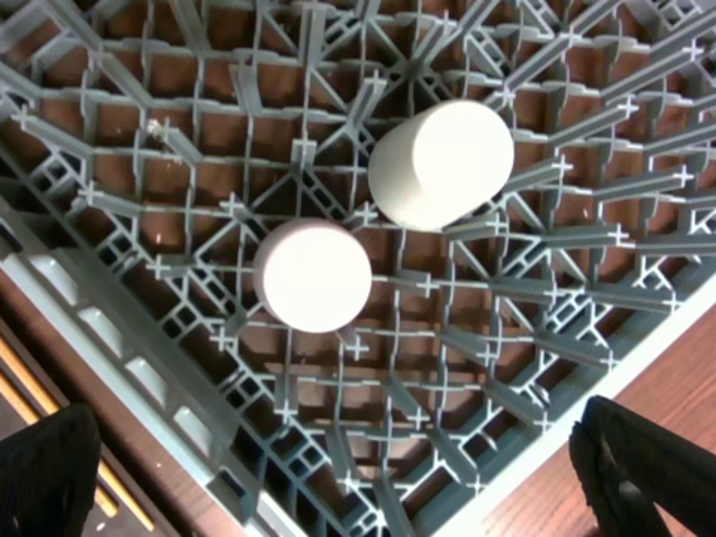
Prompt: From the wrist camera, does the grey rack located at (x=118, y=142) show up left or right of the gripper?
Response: left

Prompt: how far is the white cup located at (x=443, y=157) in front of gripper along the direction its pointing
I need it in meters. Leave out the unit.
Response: 0.188

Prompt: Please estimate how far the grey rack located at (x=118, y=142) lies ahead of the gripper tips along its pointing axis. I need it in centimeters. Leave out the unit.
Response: 27.8

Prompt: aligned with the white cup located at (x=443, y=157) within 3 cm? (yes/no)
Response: no

